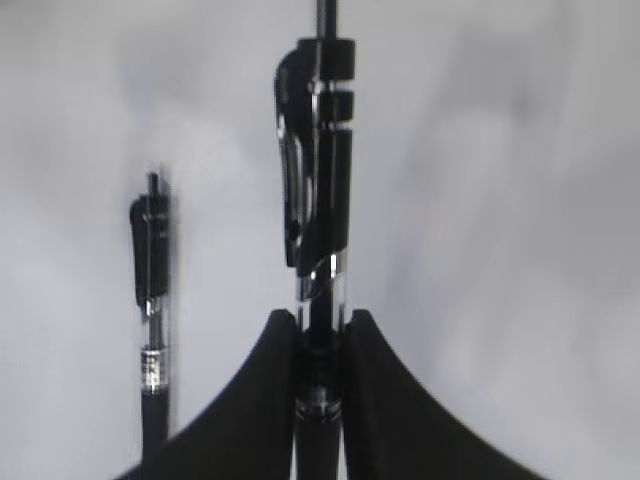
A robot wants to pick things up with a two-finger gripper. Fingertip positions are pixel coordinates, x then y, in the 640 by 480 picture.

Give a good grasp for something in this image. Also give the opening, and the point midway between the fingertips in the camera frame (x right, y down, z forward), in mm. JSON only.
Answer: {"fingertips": [[117, 310], [194, 314]], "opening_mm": 35, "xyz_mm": [-74, 41, 219]}

